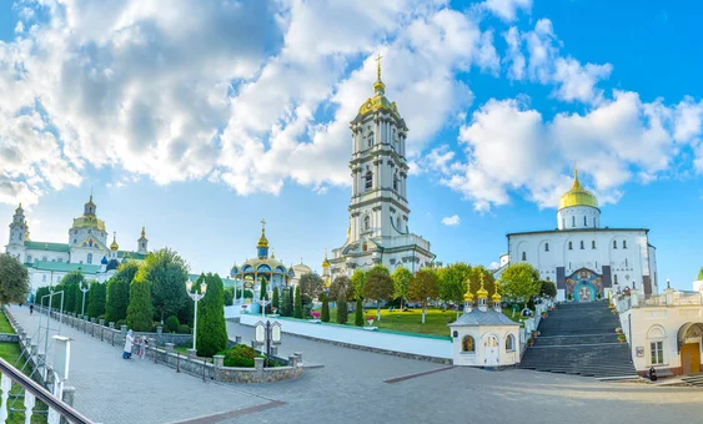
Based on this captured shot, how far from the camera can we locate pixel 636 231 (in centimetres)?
6836

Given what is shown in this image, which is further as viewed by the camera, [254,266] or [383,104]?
[383,104]

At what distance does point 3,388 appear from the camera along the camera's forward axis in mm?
4643

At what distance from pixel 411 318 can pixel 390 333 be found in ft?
45.9

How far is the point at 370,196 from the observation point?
74852 millimetres

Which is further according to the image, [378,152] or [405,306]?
[378,152]

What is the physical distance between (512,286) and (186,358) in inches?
1425

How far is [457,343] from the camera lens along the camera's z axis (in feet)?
86.0

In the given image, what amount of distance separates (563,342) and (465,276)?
44.9 ft

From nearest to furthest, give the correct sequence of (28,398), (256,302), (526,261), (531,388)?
(28,398)
(531,388)
(256,302)
(526,261)

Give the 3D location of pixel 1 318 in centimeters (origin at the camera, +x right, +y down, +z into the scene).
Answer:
(-3015, 920, 4280)

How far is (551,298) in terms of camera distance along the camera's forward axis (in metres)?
59.6

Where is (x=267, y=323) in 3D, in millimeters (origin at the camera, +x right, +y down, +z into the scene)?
(-3587, 4782, 21418)

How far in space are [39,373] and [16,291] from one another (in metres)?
24.8

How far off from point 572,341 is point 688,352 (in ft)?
20.3

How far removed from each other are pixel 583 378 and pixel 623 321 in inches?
348

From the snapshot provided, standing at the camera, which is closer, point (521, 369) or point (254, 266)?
point (521, 369)

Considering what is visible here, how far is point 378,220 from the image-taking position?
72440mm

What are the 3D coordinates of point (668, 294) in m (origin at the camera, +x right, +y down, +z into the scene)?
(18.50, 4.84, 29.51)

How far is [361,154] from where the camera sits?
78130mm

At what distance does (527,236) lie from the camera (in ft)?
239

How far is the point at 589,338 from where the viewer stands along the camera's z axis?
103 ft

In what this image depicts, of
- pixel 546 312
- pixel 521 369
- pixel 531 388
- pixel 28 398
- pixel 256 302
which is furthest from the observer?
pixel 256 302
